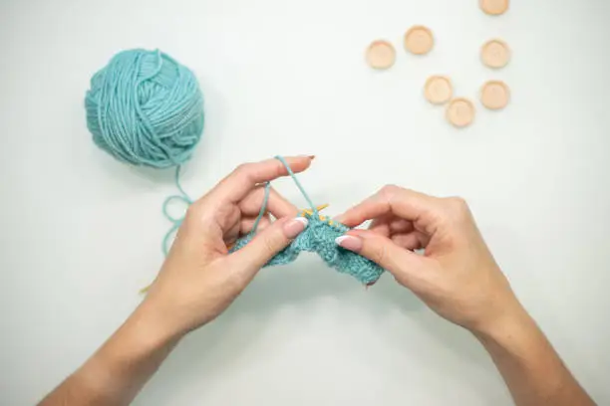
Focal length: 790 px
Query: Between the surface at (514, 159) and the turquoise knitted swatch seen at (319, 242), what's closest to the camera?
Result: The turquoise knitted swatch seen at (319, 242).
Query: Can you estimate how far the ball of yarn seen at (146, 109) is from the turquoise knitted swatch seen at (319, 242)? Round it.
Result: 17 centimeters.
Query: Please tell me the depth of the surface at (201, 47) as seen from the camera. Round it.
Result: 66 centimeters.
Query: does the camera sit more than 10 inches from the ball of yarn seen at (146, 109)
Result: Yes.
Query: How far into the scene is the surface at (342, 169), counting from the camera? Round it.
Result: 65 centimeters.
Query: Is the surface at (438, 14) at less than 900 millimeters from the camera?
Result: Yes.
